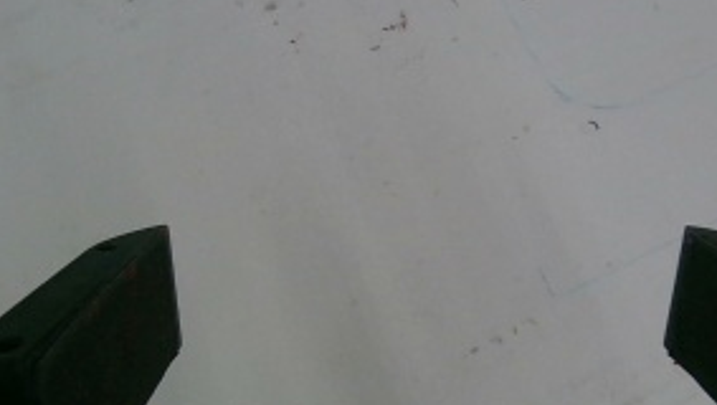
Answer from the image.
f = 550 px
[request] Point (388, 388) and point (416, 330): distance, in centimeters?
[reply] 2.8 cm
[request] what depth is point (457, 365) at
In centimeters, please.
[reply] 23.9 cm
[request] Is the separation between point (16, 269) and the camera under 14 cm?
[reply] no
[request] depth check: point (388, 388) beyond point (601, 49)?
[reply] no
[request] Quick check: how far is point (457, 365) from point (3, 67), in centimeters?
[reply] 25.2 cm
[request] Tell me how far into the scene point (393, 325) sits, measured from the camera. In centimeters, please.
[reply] 24.2 cm
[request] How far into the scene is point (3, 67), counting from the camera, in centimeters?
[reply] 26.4 cm
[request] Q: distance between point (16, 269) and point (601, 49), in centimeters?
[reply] 30.3 cm
